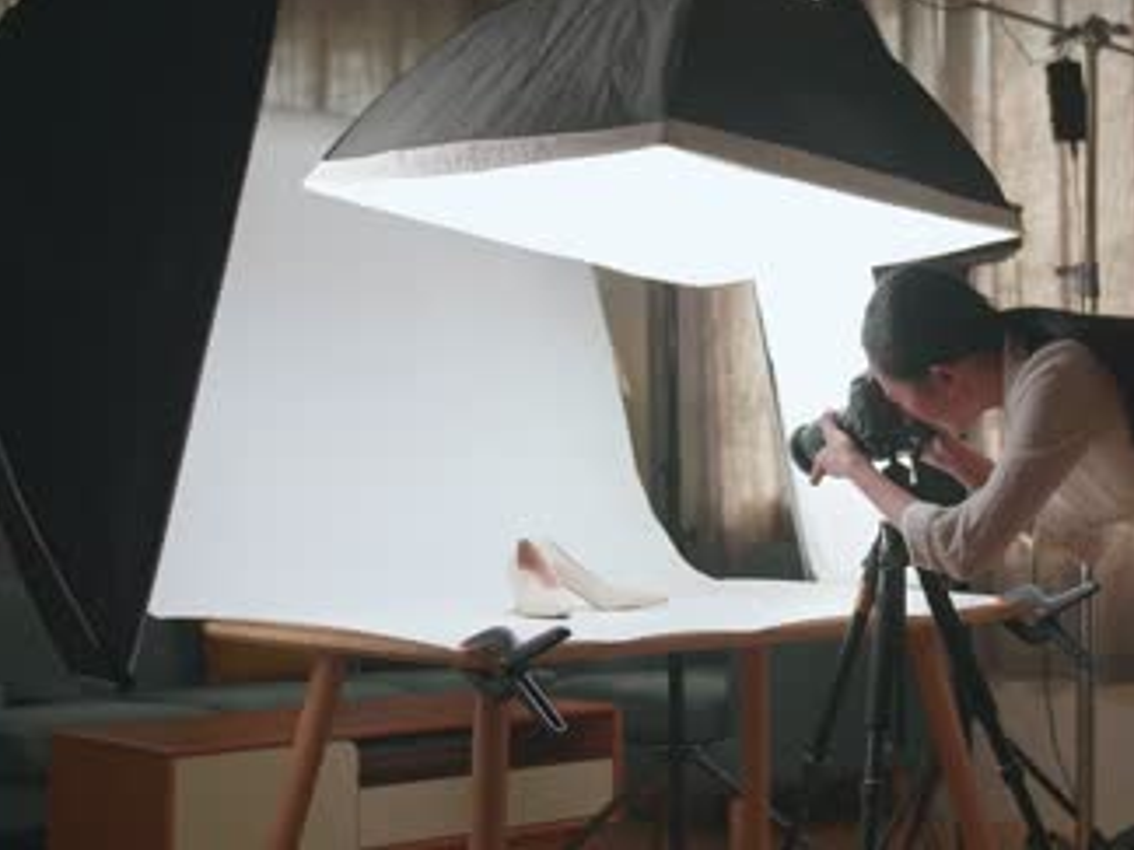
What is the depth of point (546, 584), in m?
2.53
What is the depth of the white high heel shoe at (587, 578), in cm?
260.9
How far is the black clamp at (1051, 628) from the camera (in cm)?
274.6
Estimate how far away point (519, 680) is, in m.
2.06
